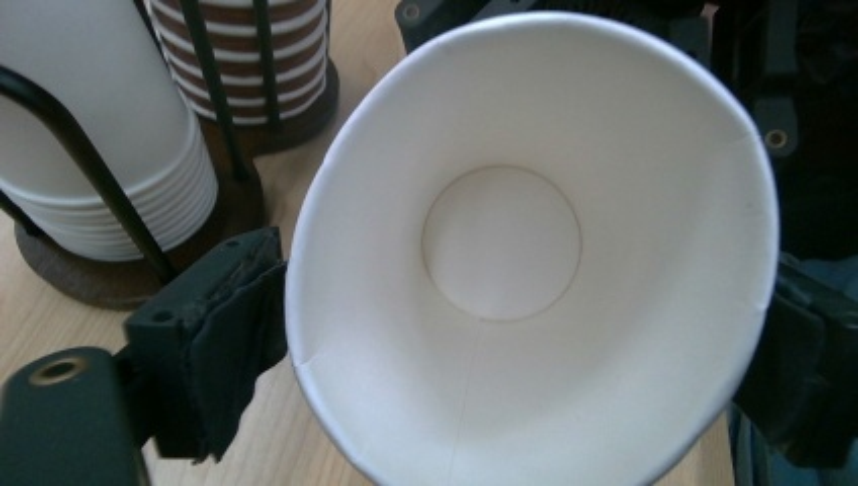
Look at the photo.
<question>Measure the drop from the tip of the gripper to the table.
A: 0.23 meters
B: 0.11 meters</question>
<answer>B</answer>
